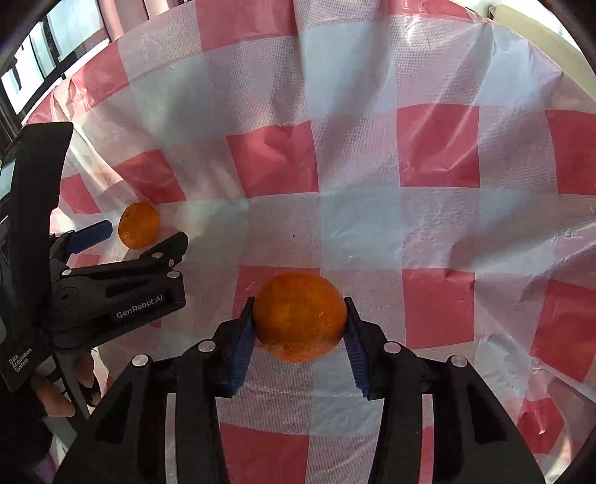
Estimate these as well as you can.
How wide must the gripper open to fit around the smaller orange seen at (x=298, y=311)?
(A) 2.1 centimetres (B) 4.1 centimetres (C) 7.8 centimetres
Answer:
B
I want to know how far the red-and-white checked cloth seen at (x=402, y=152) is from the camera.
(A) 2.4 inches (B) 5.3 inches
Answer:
B
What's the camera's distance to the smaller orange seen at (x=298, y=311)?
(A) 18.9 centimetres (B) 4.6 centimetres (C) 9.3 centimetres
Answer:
C
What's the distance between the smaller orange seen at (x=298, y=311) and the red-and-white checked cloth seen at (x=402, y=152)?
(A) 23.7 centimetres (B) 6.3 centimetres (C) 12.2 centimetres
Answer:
C
